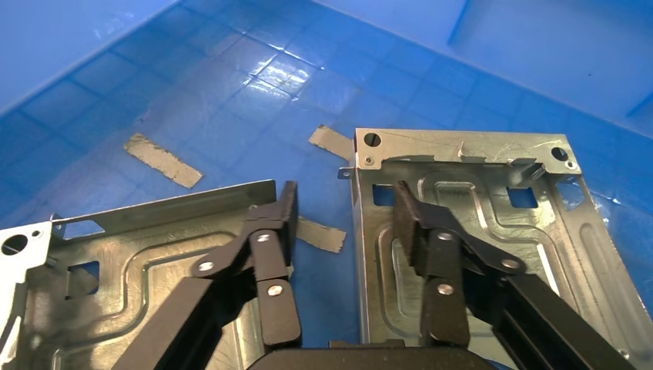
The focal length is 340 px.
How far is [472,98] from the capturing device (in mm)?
271

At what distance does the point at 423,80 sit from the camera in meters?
0.276

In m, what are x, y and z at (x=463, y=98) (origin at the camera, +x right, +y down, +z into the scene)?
(0.109, -0.073, 0.270)

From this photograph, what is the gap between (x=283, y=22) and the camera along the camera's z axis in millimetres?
294

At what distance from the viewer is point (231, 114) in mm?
239

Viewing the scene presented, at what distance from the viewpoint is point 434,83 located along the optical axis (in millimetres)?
275

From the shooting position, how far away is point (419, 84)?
273 mm

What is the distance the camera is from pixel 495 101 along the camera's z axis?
0.272 m

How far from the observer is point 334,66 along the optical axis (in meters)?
0.274
